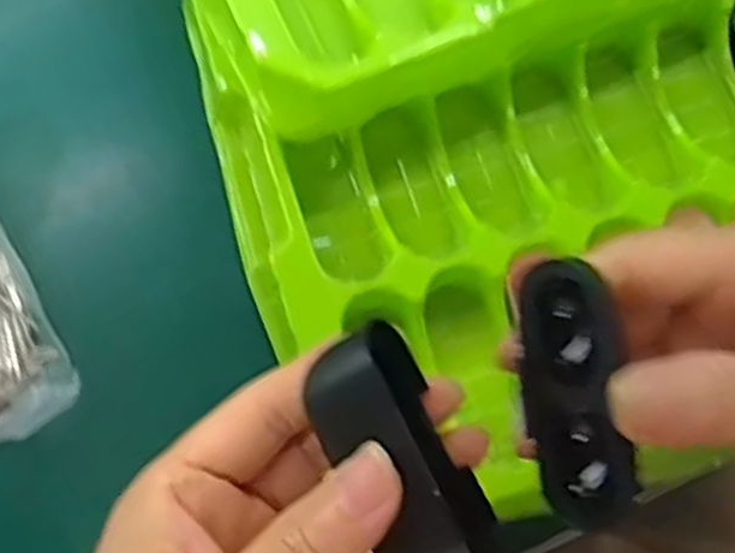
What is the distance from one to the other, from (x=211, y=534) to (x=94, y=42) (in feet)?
0.708

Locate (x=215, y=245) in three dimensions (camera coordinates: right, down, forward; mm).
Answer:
(-60, -12, 349)

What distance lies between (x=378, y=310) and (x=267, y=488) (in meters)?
0.088

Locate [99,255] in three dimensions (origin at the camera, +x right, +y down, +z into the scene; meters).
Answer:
(-0.104, -0.008, 0.342)

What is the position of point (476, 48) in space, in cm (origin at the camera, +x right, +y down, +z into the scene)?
(3.8, -8.0, 31.3)

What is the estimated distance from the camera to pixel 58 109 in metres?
0.351

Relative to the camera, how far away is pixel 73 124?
0.349 metres

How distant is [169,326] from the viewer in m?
0.351

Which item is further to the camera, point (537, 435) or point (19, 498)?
point (19, 498)

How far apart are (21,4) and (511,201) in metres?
0.217

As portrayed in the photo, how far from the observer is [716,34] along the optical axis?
0.365 meters

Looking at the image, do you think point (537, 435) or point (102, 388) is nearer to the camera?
point (537, 435)

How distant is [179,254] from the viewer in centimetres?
34.9

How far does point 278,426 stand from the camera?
0.792 feet

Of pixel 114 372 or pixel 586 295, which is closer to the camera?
pixel 586 295

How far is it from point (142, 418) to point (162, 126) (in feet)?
0.378

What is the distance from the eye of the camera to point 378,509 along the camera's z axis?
210 mm

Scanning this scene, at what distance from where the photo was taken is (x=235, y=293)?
353mm

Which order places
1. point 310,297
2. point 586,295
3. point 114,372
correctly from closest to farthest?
point 586,295 → point 310,297 → point 114,372

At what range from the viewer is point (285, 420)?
0.791 feet

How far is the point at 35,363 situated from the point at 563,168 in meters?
0.218

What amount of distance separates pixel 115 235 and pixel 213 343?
0.057 metres

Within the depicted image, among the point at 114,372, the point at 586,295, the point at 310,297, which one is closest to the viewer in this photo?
the point at 586,295
